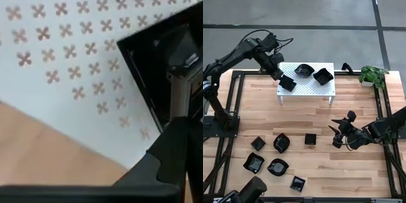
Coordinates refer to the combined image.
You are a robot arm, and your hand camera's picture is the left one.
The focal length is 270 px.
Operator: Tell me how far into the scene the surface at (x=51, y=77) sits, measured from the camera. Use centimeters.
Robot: Somewhere near 14.9 cm.
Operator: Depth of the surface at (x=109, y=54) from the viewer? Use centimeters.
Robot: I'd say 15.6 cm.
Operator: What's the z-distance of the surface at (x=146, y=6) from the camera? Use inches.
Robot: That's 6.2 in.
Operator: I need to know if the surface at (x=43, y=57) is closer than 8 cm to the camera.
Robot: no
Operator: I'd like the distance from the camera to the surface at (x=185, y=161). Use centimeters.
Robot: It's 6.9 cm away.
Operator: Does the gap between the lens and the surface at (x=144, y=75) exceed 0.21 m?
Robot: no
